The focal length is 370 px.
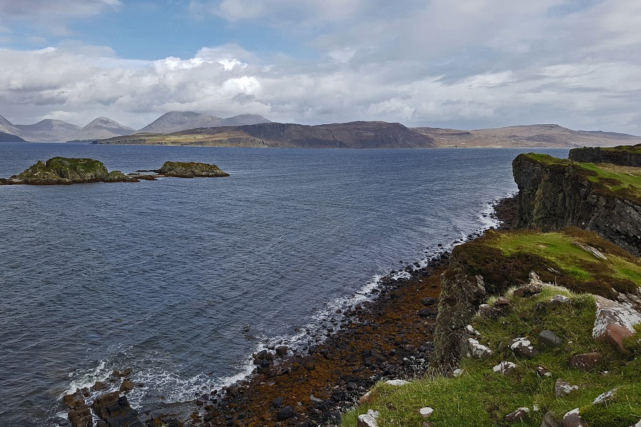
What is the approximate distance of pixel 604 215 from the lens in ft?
117

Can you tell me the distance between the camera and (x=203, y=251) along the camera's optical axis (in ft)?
169

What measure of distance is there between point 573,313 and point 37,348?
34.6 m

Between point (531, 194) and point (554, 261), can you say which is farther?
point (531, 194)

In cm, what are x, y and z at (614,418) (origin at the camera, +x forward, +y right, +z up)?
(791, 622, -434)

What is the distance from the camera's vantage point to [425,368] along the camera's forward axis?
86.9 ft

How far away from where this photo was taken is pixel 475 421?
1013 cm

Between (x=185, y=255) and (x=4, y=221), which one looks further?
(x=4, y=221)

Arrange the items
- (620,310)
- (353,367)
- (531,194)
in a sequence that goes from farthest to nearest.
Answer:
(531,194) > (353,367) > (620,310)

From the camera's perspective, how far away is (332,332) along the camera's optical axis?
3269 centimetres

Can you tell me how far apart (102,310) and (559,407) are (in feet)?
119

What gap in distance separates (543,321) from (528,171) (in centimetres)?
5427

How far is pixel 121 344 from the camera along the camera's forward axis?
2941 centimetres

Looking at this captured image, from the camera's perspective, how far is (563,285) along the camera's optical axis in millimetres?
17531

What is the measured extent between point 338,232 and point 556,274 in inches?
1782

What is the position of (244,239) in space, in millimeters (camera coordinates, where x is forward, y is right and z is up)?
(57344, -11665, -4036)

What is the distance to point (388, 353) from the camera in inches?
1143

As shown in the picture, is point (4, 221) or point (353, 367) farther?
point (4, 221)

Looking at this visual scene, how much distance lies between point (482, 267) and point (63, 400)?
26300mm

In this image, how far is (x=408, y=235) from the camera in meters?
63.1

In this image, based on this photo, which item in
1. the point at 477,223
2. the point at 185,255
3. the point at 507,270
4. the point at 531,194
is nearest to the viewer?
the point at 507,270

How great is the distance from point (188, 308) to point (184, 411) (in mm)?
13131

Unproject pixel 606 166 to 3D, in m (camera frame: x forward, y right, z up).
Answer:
(50.09, 38.40, 6.28)
